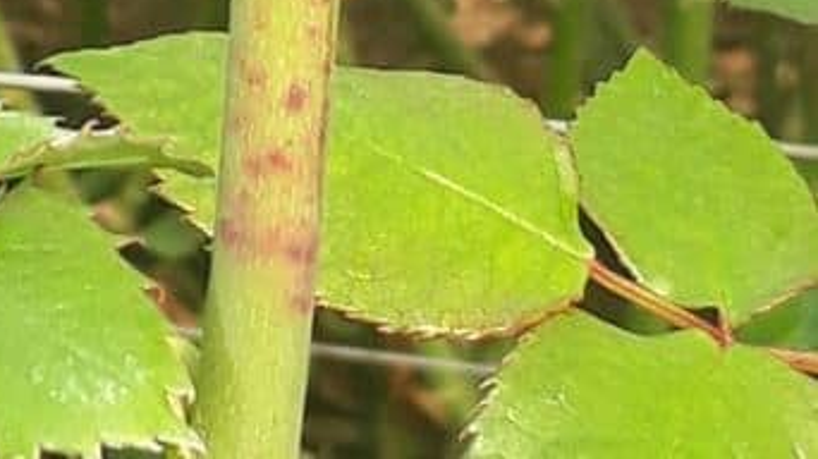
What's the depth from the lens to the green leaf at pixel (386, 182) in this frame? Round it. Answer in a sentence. The depth of the green leaf at pixel (386, 182) is 38 cm.
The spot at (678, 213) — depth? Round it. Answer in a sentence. The spot at (678, 213) lies at roughly 38 cm from the camera.
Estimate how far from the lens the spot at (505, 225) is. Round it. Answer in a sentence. In this image, the depth of the spot at (505, 225) is roughly 38 cm.
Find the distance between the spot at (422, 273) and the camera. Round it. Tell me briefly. The spot at (422, 273) is at a depth of 38 cm.
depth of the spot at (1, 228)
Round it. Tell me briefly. The camera depth at the spot at (1, 228) is 36 cm.
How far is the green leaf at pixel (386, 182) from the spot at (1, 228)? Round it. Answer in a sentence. The vector from the green leaf at pixel (386, 182) to the spot at (1, 228) has a length of 4 cm.
